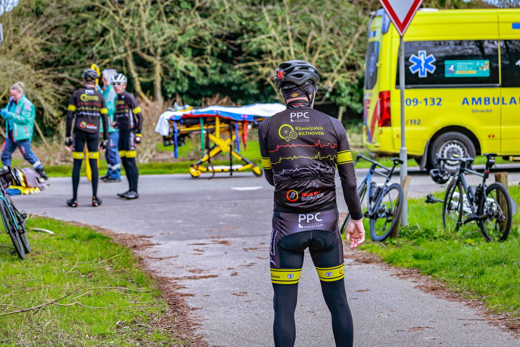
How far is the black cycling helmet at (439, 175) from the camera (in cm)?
1828.1
